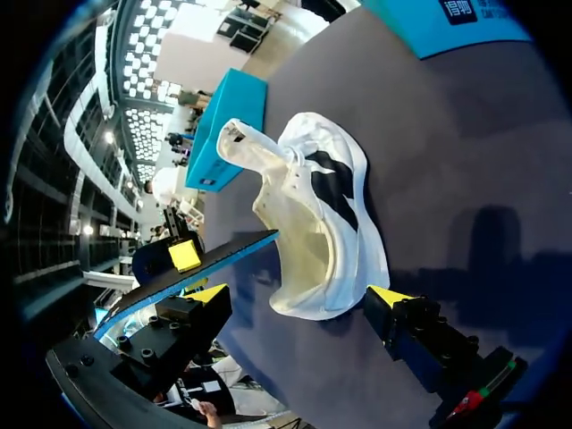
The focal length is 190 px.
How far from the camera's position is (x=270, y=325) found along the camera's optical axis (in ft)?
1.168

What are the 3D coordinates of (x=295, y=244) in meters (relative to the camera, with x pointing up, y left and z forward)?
(-0.026, 0.003, 0.197)

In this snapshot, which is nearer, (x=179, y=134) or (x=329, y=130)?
(x=329, y=130)

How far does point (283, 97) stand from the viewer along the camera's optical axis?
0.406 meters

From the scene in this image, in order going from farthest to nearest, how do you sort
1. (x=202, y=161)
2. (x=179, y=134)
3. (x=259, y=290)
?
(x=179, y=134) → (x=202, y=161) → (x=259, y=290)

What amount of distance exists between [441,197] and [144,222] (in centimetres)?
822.6

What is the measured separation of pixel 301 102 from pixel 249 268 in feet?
1.319

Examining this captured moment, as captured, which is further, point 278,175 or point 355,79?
point 355,79

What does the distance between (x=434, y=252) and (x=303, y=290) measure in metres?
0.139

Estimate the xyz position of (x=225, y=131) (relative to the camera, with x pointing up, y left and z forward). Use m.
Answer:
(0.096, 0.079, 0.178)

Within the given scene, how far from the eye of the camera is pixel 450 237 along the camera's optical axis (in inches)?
5.63

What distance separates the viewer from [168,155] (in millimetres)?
5644

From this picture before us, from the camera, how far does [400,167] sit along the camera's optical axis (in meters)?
0.191

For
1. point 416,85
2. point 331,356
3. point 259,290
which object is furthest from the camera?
point 259,290

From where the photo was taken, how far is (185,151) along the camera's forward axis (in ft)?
18.826

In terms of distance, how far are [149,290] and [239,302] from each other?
16.37 inches

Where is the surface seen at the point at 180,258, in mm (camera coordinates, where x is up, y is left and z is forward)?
(-35, 106, 143)

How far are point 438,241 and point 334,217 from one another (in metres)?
0.114

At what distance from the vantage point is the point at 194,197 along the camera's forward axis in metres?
2.253

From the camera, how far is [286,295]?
6.20 inches

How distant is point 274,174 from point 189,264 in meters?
0.133

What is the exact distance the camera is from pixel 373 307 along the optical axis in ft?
0.314

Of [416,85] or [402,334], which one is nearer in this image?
[402,334]
